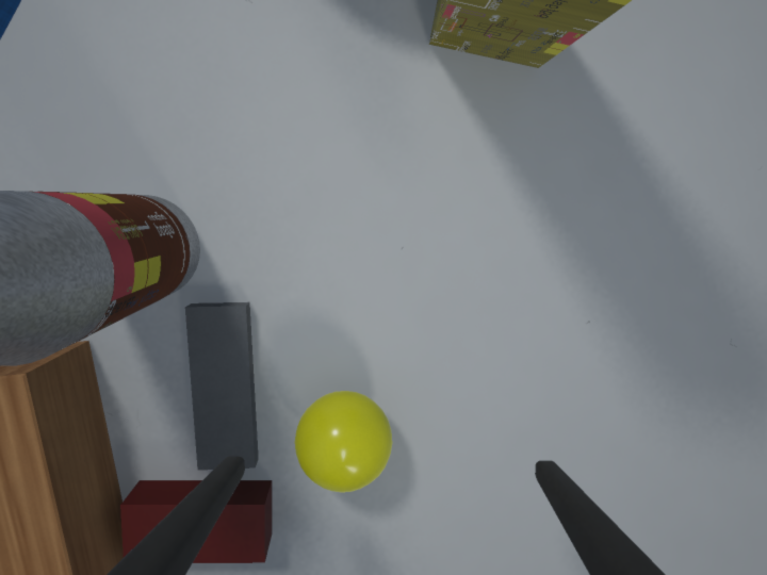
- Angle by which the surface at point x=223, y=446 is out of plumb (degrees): 90°
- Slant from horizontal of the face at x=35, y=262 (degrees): 70°
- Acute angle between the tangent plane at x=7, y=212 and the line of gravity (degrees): 20°
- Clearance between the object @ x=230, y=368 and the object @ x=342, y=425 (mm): 23 millimeters
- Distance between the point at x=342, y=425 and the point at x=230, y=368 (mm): 62 millimeters
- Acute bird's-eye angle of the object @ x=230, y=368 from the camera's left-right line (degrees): 89°
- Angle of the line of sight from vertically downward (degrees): 10°
